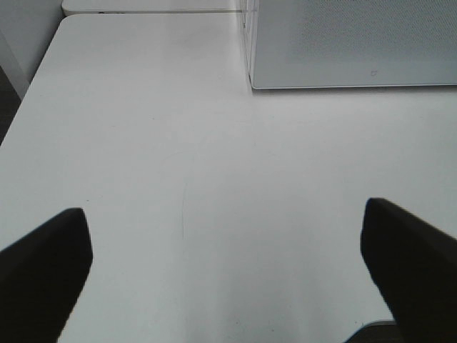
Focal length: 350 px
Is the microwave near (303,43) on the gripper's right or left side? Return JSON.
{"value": "right"}
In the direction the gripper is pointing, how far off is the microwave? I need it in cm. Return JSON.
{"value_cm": 38}
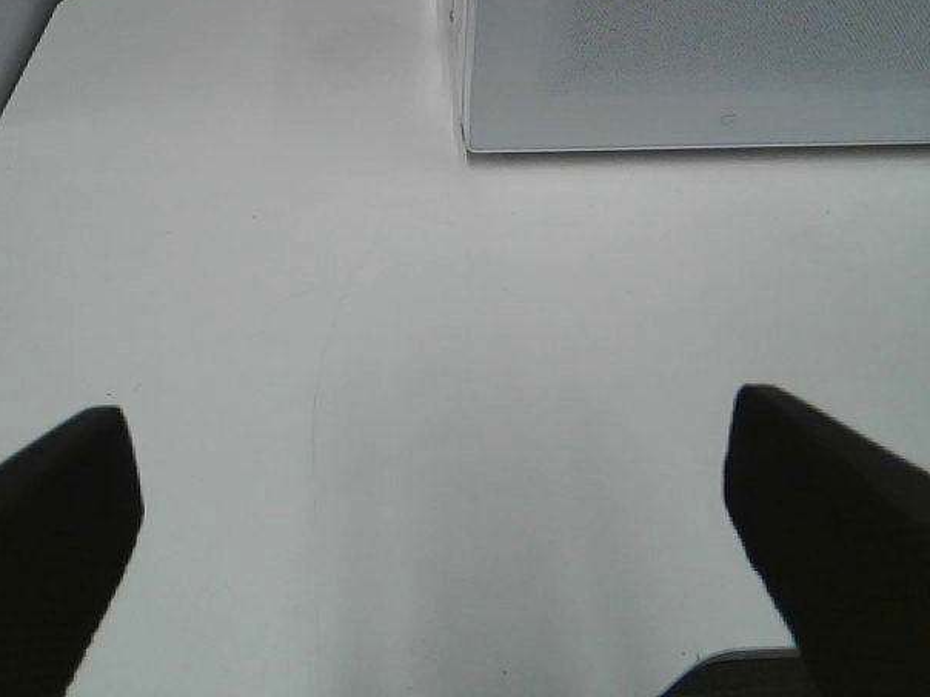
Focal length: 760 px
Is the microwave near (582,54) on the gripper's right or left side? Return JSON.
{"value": "right"}
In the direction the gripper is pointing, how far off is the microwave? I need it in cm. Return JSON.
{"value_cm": 39}
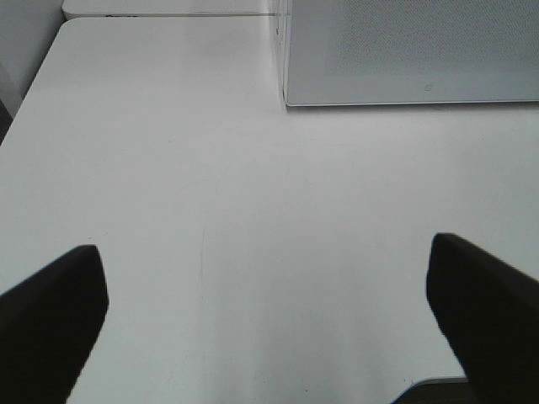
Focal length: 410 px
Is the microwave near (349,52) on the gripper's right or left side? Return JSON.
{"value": "right"}
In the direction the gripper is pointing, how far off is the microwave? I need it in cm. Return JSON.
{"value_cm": 39}
